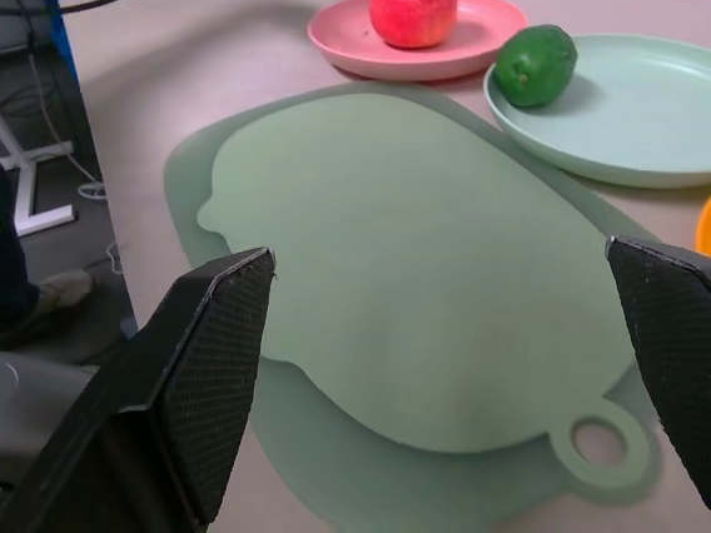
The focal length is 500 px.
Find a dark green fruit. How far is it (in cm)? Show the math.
Location: (535, 64)
Edge pixels: (505, 96), (567, 34)
Size in the image = √((567 - 505)² + (96 - 34)²) = 88 px
Real size ≈ 5.8 cm
Distance from the camera = focal length × real size / size in the image = 500 × 5.8 / 88 = 33.0 cm
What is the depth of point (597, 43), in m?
0.397
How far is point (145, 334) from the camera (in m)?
0.064
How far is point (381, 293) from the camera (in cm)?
23.4
